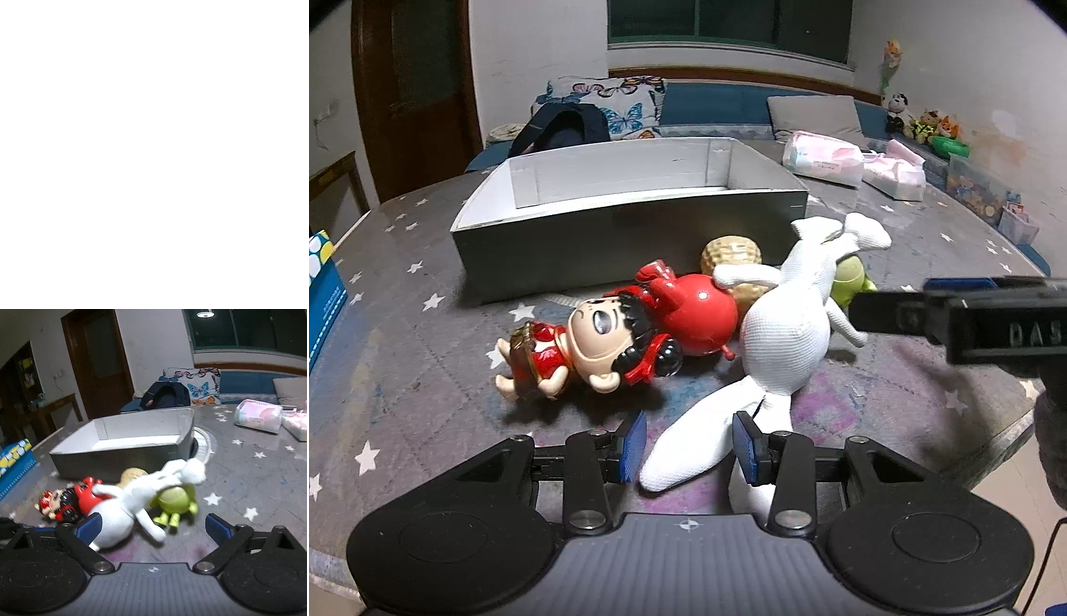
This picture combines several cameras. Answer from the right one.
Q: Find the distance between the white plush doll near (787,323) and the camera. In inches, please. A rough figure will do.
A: 7 in
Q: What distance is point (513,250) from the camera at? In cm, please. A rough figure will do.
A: 22 cm
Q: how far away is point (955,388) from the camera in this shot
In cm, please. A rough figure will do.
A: 20 cm
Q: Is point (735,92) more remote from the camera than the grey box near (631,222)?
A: yes
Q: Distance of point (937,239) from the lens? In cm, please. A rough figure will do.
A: 36 cm
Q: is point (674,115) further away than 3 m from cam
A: no
